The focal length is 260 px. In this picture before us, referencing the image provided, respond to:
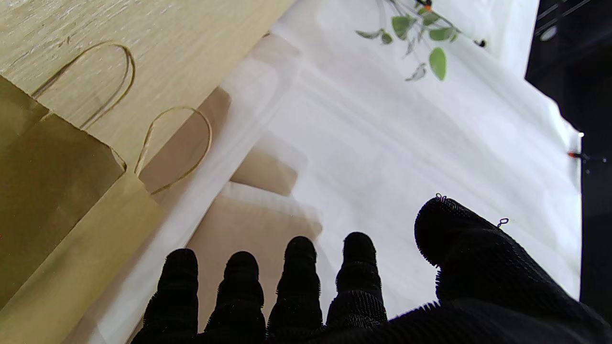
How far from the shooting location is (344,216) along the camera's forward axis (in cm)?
62.5

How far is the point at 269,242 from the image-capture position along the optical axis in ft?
1.817

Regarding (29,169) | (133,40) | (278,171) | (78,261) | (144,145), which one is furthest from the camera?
(278,171)

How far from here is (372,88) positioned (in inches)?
29.84

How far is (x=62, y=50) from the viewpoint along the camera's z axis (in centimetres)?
19.7

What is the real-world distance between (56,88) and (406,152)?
721mm

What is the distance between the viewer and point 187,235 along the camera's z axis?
50.8 cm

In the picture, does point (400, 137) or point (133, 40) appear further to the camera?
point (400, 137)

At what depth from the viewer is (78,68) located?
219mm

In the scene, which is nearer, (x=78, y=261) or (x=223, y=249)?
(x=78, y=261)

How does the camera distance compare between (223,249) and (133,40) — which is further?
(223,249)

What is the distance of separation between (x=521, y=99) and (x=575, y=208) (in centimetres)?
40.9

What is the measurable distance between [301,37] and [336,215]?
0.504 metres

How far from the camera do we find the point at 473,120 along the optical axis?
836 millimetres

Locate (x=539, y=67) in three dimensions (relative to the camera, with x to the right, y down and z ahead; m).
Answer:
(3.211, -1.404, 3.390)

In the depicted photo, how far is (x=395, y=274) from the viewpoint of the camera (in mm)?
624

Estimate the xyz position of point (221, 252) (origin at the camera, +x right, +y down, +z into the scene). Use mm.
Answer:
(-148, 155, 519)

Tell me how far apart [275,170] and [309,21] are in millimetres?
475

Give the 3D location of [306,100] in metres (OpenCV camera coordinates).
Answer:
(0.026, -0.193, 0.683)

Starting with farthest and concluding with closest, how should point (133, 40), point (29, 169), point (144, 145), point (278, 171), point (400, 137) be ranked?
point (400, 137), point (278, 171), point (144, 145), point (133, 40), point (29, 169)

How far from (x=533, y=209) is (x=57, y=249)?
42.59 inches

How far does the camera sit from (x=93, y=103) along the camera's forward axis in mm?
264

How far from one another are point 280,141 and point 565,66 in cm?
432.9
